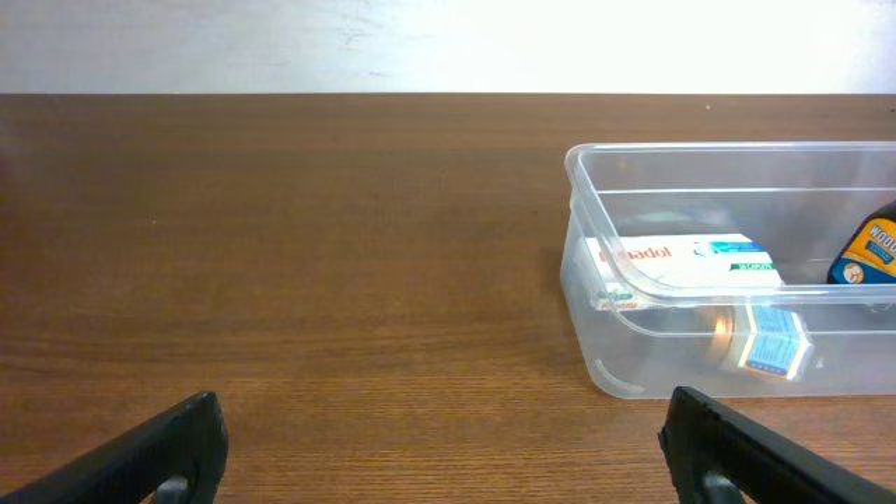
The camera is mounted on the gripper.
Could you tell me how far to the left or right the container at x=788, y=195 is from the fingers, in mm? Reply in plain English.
To line the gripper up with the container at x=788, y=195, it needs to move 234 mm right.

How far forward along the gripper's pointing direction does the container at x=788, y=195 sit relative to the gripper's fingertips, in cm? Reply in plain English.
Along the gripper's pointing direction, the container at x=788, y=195 lies ahead of the fingertips by 22.7 cm.

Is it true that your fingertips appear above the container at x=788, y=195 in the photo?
No.

